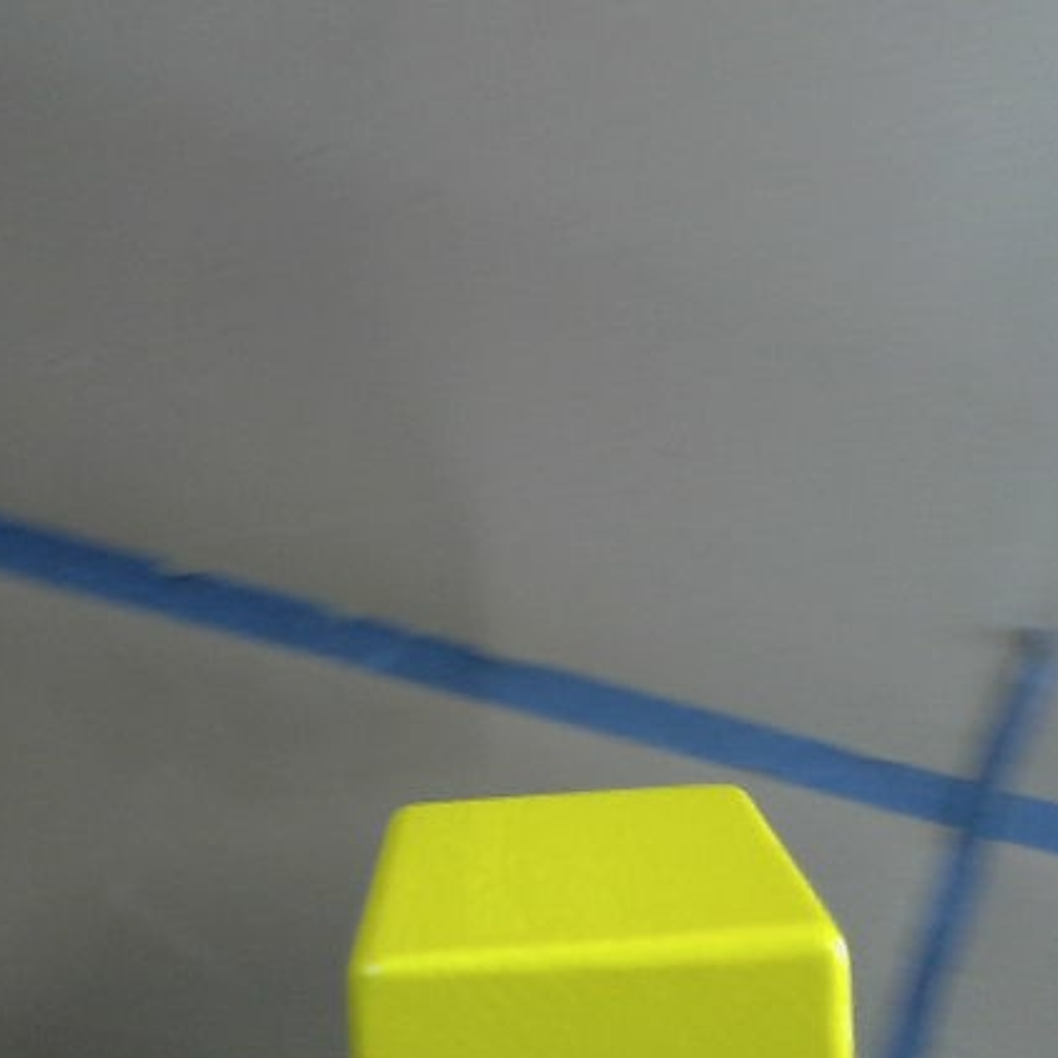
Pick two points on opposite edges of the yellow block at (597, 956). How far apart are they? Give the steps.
True size ~ 5.2 cm
Edge pixels: (353, 956), (845, 956)
Size in pixels = 845 - 353 = 492 px
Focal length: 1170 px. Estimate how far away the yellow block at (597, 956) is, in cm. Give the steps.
Distance = focal length * true size / size in pixels = 1170 * 5.2 / 492 = 12.4 cm
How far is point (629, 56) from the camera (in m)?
0.224
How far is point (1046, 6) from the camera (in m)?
0.235
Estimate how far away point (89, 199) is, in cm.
21.3
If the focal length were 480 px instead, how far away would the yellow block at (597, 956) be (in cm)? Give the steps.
Distance = focal length * true size / size in pixels = 480 * 5.2 / 492 = 5.1 cm
